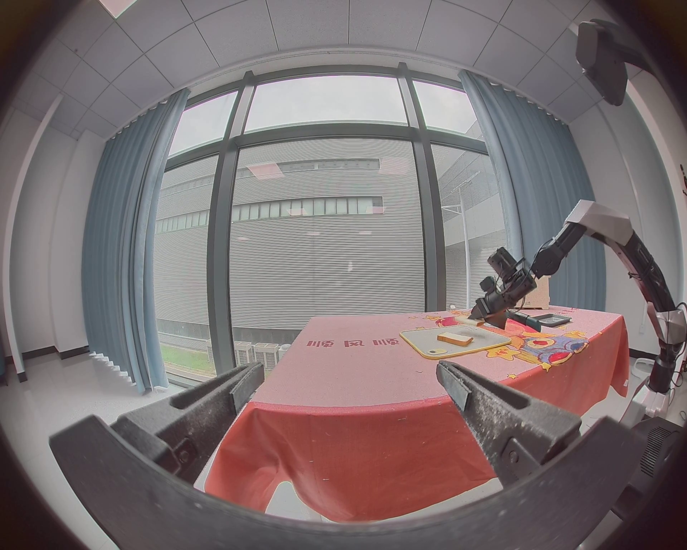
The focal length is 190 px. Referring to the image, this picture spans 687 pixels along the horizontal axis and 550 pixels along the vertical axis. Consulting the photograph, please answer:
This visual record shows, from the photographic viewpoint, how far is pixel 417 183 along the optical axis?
118.9 centimetres

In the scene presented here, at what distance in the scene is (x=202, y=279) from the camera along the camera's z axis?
113.2cm

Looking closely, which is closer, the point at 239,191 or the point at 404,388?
the point at 404,388

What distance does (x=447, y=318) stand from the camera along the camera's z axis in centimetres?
67.0

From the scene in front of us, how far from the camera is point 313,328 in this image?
61.4cm

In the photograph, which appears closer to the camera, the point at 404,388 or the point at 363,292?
the point at 404,388

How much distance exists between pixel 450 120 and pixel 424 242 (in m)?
1.15

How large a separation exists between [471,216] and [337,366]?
1384mm

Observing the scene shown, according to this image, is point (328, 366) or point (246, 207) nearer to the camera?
point (328, 366)

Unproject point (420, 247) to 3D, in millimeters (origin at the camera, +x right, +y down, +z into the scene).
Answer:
(515, -172, 1192)

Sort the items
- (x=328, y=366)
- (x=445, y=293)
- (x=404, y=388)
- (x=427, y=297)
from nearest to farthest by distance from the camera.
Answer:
(x=404, y=388) → (x=328, y=366) → (x=445, y=293) → (x=427, y=297)

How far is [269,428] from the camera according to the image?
19.5 centimetres

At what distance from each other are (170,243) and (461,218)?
2184mm

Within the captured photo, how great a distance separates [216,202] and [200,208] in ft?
0.76

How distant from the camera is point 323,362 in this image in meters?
0.35

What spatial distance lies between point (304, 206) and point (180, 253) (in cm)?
100.8

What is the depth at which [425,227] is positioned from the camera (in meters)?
1.15

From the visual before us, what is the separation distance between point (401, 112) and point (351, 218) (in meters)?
1.03

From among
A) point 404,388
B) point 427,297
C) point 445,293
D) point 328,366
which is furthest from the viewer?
point 427,297

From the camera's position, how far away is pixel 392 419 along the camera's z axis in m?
0.20

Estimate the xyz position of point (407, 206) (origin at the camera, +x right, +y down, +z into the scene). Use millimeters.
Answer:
(430, -452, 1190)

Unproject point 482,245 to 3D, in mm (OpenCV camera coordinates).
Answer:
(1005, -203, 1161)

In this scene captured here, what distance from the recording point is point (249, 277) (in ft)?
3.89
